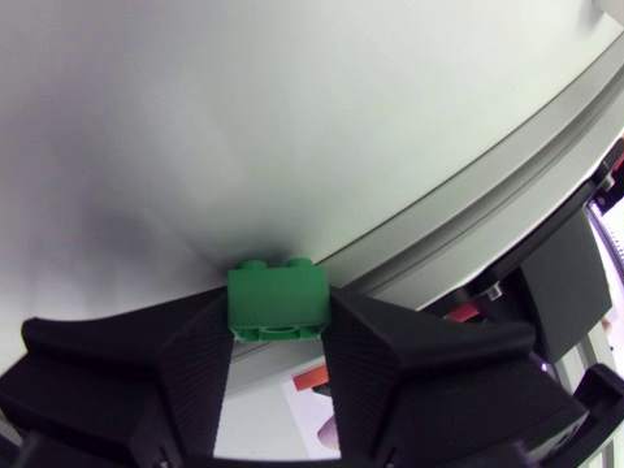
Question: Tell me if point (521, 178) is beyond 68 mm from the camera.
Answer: Yes.

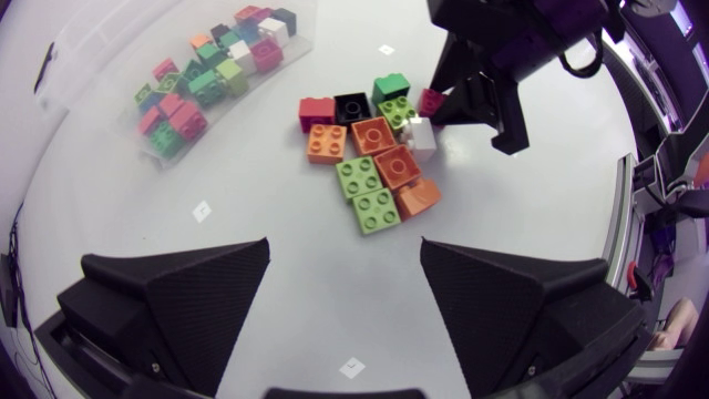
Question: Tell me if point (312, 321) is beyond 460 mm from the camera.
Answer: No.

